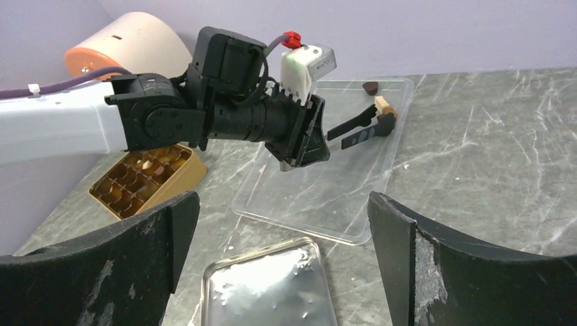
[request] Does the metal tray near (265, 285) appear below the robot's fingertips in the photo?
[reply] Yes.
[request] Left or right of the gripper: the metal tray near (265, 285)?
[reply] Left, that's it.
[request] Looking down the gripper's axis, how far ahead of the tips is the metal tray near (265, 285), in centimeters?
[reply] Looks like 5.4 centimeters.
